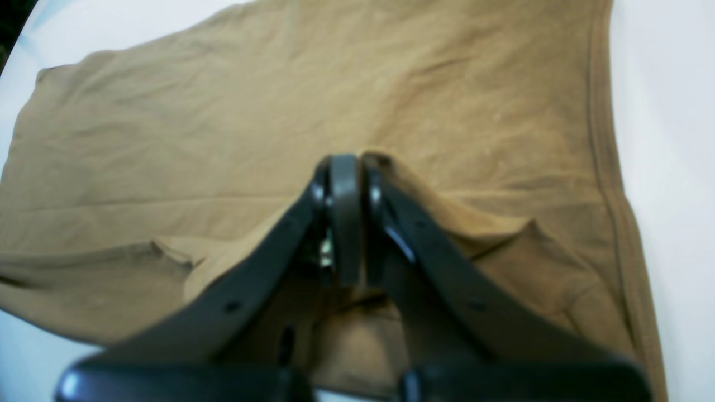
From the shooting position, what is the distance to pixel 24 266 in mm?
252

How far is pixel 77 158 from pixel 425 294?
0.388 m

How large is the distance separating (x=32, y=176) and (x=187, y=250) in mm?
278

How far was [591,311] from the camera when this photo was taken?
131mm

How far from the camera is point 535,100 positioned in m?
0.170

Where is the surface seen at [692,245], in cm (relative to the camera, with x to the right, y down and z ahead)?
(14.4, 1.9, 12.9)

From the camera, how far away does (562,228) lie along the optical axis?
145 mm

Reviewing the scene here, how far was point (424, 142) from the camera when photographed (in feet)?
0.605

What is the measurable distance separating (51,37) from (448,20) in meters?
0.557

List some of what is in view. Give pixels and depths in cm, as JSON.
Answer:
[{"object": "t-shirt", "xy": [224, 124], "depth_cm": 25.0}]

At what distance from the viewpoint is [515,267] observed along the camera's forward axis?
139 mm

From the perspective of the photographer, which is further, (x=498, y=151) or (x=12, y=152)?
(x=12, y=152)

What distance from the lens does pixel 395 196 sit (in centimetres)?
9.3

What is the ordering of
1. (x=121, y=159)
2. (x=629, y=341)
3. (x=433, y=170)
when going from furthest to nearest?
(x=121, y=159) → (x=433, y=170) → (x=629, y=341)

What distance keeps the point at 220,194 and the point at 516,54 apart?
21.7cm

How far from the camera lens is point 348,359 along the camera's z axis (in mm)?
148

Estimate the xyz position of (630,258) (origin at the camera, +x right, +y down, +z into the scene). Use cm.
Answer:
(12.0, 2.5, 13.3)

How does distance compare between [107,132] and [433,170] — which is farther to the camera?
[107,132]
